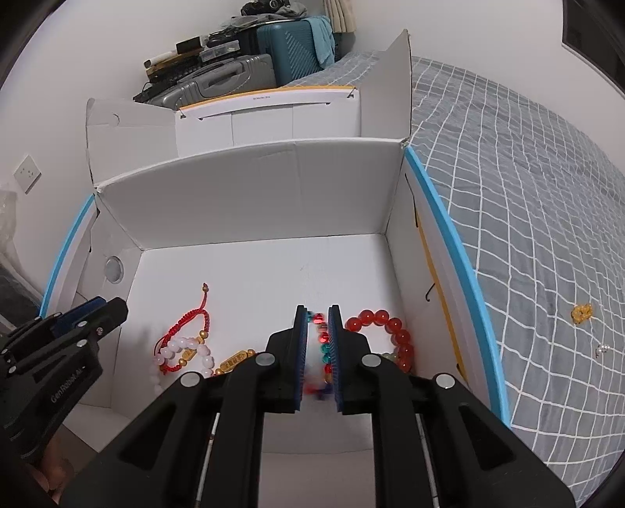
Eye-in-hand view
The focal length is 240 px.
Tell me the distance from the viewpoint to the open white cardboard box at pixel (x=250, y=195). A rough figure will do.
about 22 cm
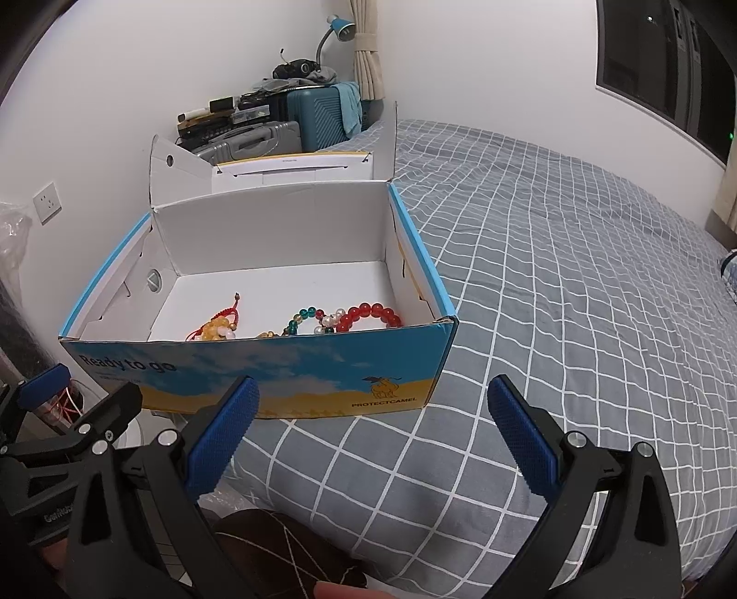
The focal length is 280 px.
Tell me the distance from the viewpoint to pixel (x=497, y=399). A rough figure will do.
about 10 cm
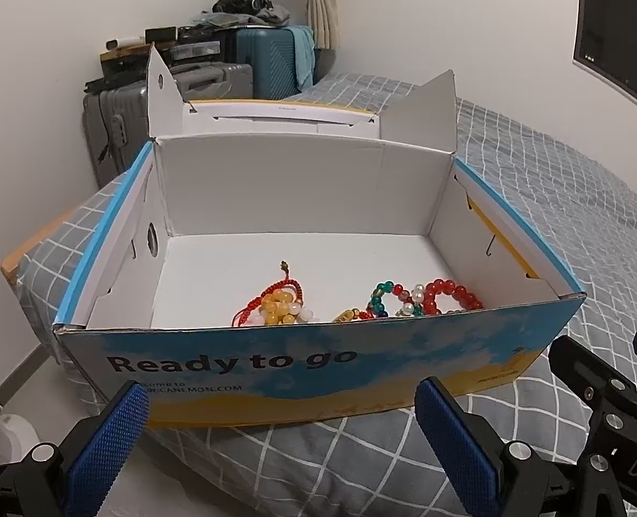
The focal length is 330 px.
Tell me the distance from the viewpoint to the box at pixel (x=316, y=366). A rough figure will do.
about 16 cm
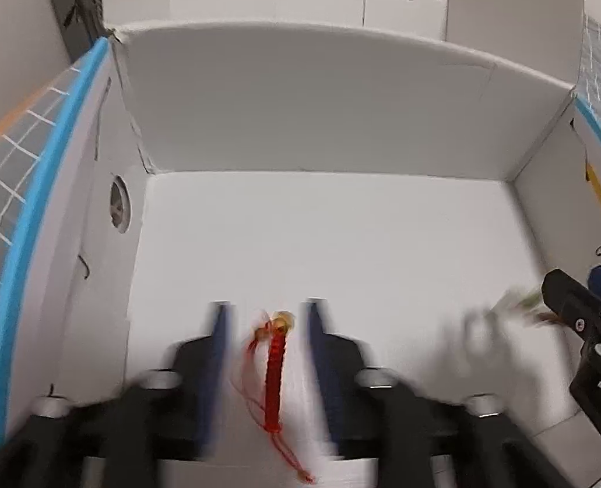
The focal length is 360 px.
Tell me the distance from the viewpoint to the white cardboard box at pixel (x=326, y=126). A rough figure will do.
about 23 cm
